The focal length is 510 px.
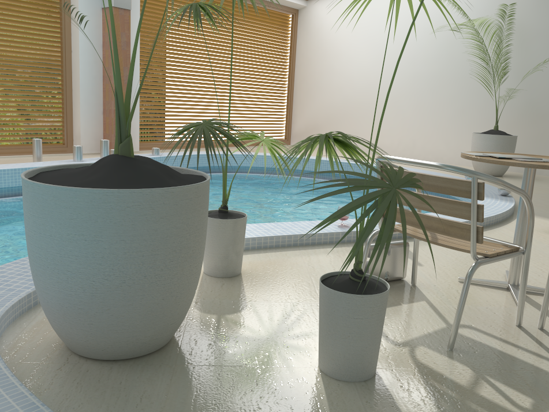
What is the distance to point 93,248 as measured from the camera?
5.27 feet

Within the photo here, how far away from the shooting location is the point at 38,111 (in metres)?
7.65

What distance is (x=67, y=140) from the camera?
7839mm

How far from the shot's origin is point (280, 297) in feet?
8.24

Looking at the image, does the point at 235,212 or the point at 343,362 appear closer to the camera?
the point at 343,362

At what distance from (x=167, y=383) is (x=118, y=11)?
23.2ft

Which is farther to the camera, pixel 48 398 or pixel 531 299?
pixel 531 299

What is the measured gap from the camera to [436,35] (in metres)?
9.40

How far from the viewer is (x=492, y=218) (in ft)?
14.5

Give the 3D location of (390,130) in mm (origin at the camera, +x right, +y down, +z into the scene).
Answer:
(2321, -1501, 10235)

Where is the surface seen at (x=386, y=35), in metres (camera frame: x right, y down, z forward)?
(2.20, -3.35, 10.05)

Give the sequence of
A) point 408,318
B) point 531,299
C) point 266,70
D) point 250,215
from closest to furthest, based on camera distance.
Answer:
point 408,318 < point 531,299 < point 250,215 < point 266,70

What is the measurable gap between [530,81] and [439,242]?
24.3 ft

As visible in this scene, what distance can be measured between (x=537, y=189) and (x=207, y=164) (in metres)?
4.82

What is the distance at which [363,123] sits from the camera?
34.8ft

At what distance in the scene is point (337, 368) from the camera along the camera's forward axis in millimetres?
1778

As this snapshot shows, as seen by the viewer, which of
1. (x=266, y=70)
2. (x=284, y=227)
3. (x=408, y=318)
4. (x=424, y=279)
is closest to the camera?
(x=408, y=318)

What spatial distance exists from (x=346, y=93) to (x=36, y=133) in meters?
10.4

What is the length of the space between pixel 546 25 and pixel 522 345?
306 inches

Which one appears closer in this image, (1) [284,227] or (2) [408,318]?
(2) [408,318]

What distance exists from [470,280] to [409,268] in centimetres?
106

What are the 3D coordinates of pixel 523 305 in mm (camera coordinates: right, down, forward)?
(1116, 448, 2305)

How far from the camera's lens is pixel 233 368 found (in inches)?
71.9
